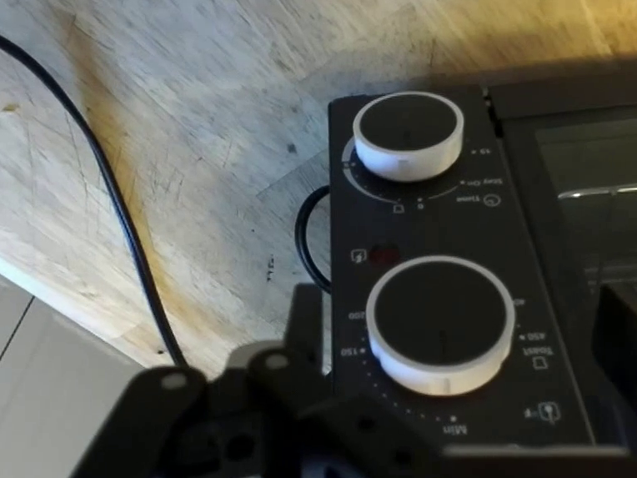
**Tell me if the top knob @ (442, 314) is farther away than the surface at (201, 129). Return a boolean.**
False

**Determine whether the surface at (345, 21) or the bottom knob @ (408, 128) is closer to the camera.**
The bottom knob @ (408, 128)

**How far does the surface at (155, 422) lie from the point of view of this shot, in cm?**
10.1 cm

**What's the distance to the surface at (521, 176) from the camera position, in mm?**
220 mm

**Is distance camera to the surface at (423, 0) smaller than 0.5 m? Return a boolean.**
True

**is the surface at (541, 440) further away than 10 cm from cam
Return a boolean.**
True

